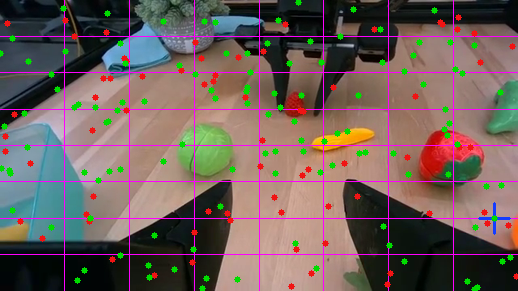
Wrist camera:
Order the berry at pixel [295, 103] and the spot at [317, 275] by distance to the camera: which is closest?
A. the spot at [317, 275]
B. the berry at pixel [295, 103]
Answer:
A. the spot at [317, 275]
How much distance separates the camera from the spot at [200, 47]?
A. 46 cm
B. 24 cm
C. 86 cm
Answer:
A. 46 cm
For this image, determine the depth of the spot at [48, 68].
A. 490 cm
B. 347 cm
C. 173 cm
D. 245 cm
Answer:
D. 245 cm
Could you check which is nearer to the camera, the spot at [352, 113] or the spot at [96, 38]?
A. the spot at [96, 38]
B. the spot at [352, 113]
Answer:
B. the spot at [352, 113]
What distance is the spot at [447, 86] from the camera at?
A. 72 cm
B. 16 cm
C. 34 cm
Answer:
C. 34 cm
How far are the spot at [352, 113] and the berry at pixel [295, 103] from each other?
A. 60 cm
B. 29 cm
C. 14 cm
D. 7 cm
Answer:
D. 7 cm
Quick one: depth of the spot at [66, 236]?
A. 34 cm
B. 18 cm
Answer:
B. 18 cm
